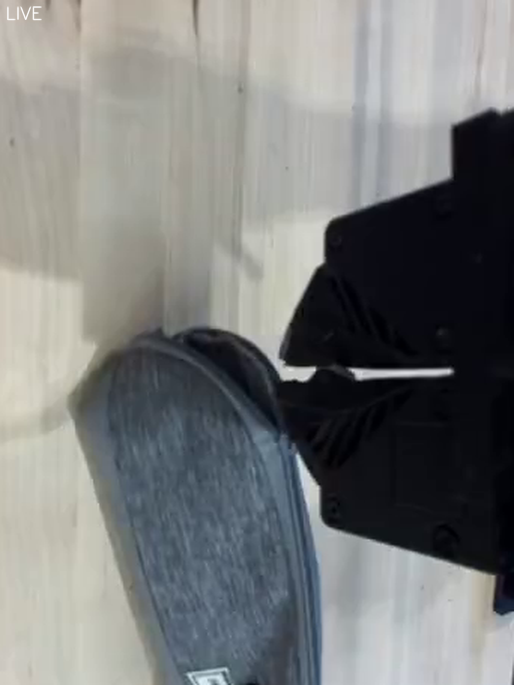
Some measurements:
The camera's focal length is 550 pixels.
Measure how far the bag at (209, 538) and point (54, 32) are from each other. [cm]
24
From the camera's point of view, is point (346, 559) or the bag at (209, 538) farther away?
point (346, 559)
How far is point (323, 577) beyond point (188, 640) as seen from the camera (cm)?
11
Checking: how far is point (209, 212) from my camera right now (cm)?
31
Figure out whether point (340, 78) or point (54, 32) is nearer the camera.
point (54, 32)
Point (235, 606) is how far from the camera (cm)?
25
